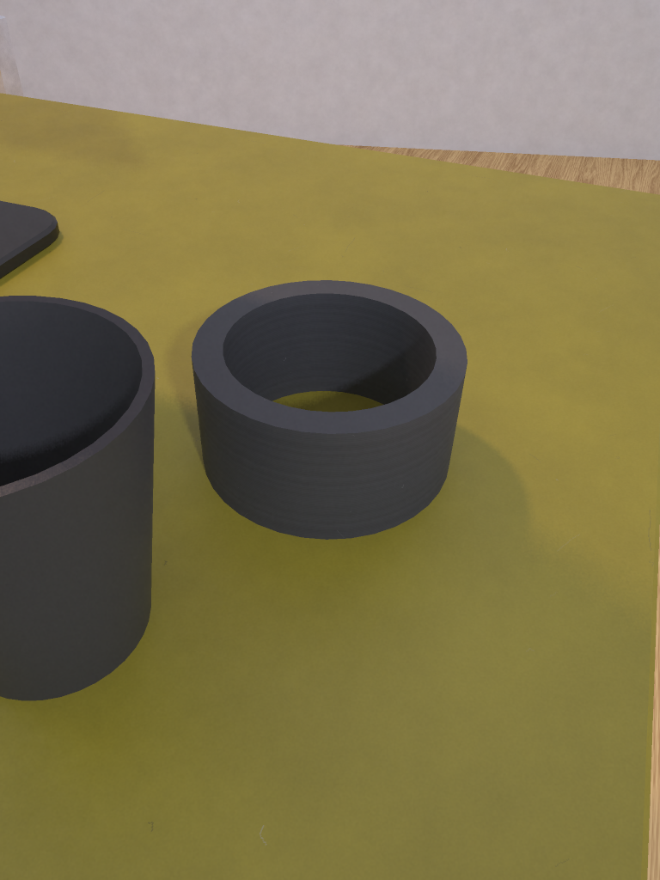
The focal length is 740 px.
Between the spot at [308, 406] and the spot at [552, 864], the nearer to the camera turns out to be the spot at [552, 864].
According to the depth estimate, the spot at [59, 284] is 38.8cm from the camera.
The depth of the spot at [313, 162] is 53.3cm.
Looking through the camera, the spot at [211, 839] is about 18.1cm away.
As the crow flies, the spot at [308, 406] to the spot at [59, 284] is 16.7cm.
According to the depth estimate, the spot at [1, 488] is 14.5cm from the camera.
